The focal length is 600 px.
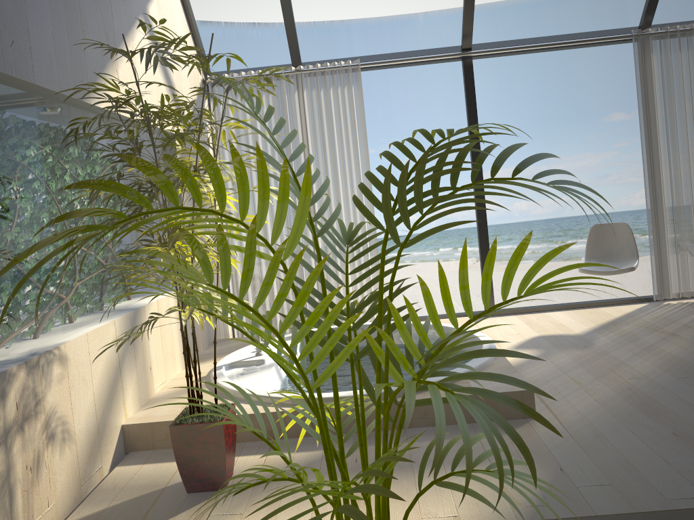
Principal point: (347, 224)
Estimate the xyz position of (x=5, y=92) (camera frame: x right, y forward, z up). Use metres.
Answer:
(-1.20, 2.11, 0.46)

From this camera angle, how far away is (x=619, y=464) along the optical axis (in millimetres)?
2103

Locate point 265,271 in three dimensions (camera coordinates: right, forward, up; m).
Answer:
(-0.64, 4.73, -0.38)

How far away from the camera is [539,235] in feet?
48.1

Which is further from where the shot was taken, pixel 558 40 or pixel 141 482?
pixel 558 40

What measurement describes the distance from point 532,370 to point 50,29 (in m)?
2.84

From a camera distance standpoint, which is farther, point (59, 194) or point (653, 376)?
point (653, 376)

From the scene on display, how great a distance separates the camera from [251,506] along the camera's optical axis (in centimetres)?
206

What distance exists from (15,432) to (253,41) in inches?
529

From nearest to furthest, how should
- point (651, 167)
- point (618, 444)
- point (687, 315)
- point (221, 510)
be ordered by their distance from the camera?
point (221, 510)
point (618, 444)
point (687, 315)
point (651, 167)

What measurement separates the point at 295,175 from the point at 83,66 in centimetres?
187

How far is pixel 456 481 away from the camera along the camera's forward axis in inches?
82.5

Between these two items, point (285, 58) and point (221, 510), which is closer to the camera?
point (221, 510)

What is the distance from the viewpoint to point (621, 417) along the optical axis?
99.0 inches

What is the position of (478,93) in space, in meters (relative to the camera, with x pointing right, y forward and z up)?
(3.24, 14.75, 3.22)

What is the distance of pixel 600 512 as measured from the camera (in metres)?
1.81

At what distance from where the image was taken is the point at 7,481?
184 centimetres

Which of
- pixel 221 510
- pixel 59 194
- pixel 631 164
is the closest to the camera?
pixel 221 510

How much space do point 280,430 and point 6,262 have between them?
1.32 m

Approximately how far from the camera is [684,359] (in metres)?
3.21

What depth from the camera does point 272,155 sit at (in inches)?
185

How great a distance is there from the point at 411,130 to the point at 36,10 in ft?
42.8

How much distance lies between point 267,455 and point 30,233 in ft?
5.37
